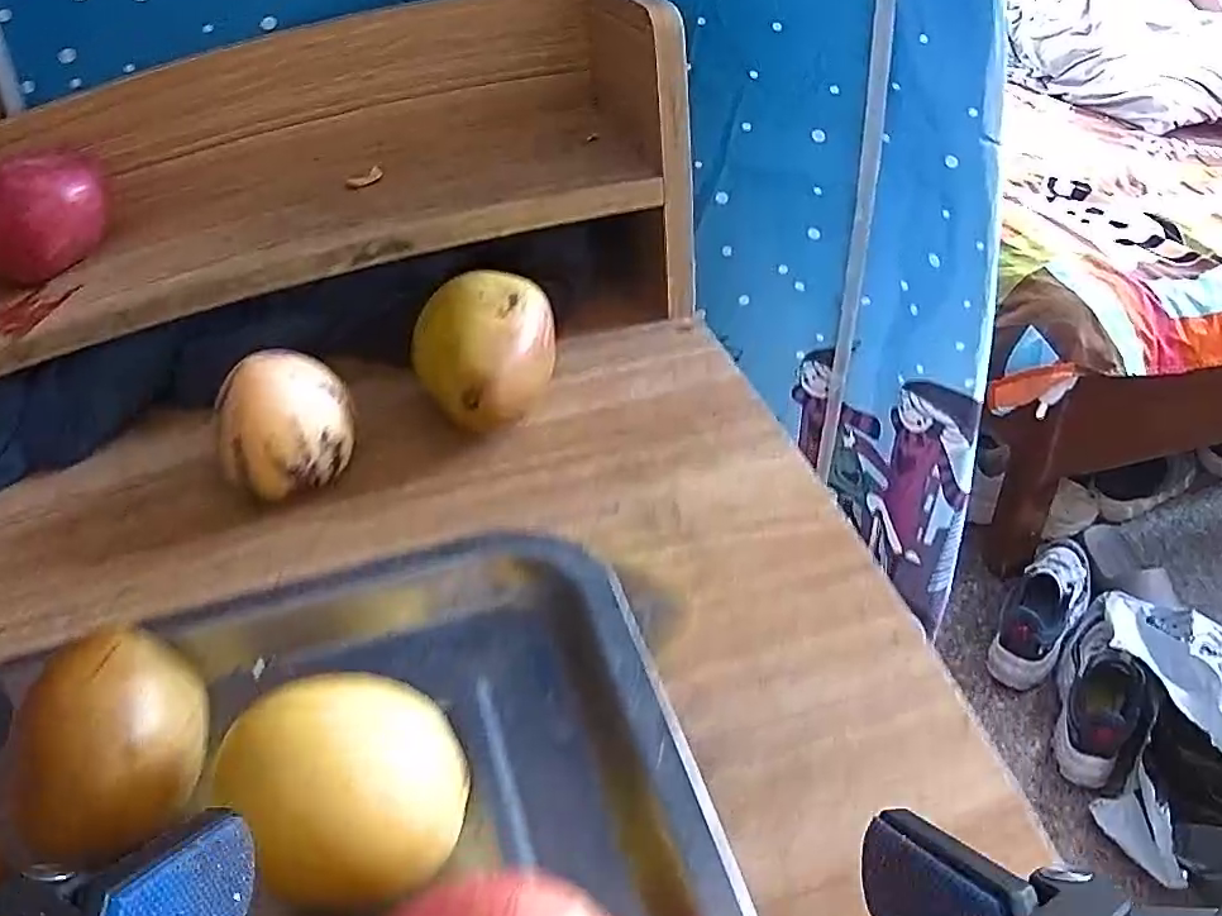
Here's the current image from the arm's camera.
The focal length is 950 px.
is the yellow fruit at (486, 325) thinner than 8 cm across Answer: yep
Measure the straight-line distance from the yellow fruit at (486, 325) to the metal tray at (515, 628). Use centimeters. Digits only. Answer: 11.3
